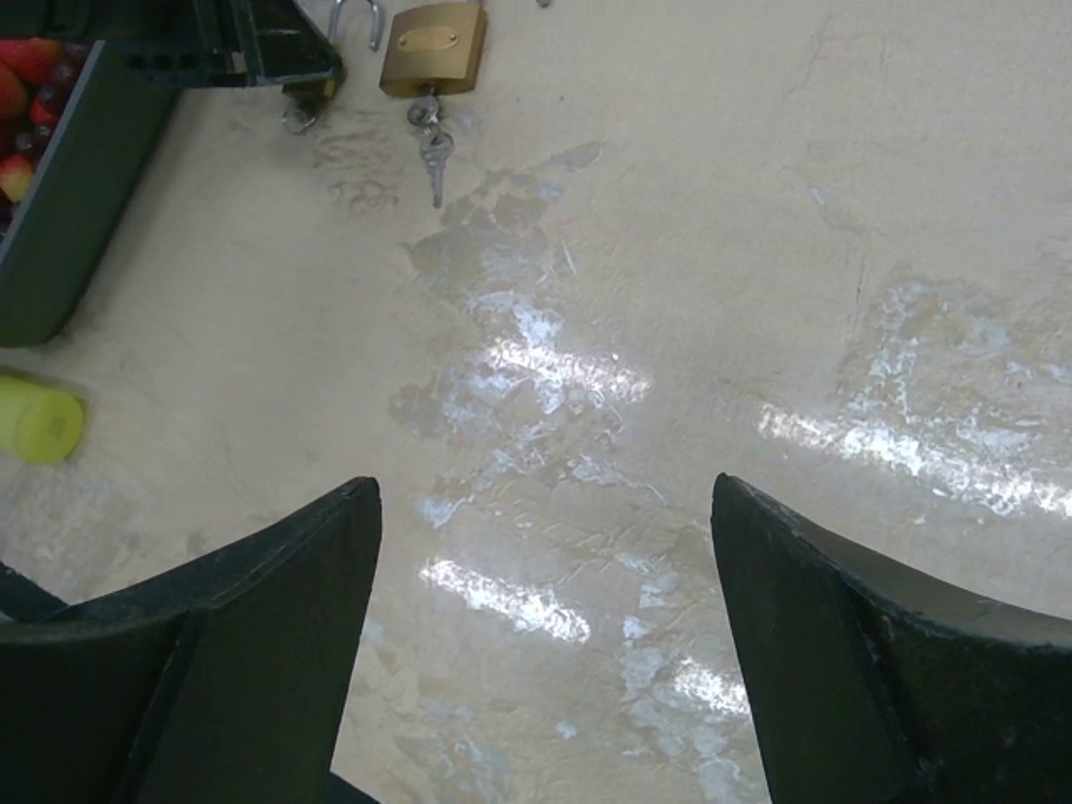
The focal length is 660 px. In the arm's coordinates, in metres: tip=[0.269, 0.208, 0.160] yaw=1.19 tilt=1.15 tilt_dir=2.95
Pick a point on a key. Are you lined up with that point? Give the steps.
Key: at (438, 146)
Where the gripper would land if lowered vertically: (680, 528)
Offset right in the image ≈ -0.121 m
Offset up in the image ≈ 0.209 m
Image right, in the arm's axes = (cos(yaw), sin(yaw)) = (cos(1.19), sin(1.19)) = (0.372, 0.928)
Image up, in the arm's axes = (-sin(yaw), cos(yaw)) = (-0.928, 0.372)
Move = offset right · image right + offset up · image up = -0.121 · (0.372, 0.928) + 0.209 · (-0.928, 0.372) = (-0.239, -0.035) m
Goal = tip + move = (0.269, 0.208) + (-0.239, -0.035) = (0.030, 0.173) m
Length of the move = √((-0.239)² + (-0.035)²) = 0.242 m
Lined up (within 0.02 m)? 0.242 ≥ 0.02, so no
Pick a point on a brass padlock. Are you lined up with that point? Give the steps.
Brass padlock: at (438, 41)
Where the gripper would land if lowered vertically: (680, 528)
Offset right in the image ≈ -0.114 m
Offset up in the image ≈ 0.261 m
Image right, in the arm's axes = (cos(yaw), sin(yaw)) = (cos(1.19), sin(1.19)) = (0.372, 0.928)
Image up, in the arm's axes = (-sin(yaw), cos(yaw)) = (-0.928, 0.372)
Move = offset right · image right + offset up · image up = -0.114 · (0.372, 0.928) + 0.261 · (-0.928, 0.372) = (-0.285, -0.009) m
Goal = tip + move = (0.269, 0.208) + (-0.285, -0.009) = (-0.016, 0.199) m
Length of the move = √((-0.285)² + (-0.009)²) = 0.285 m
Lined up (within 0.02 m)? 0.285 ≥ 0.02, so no
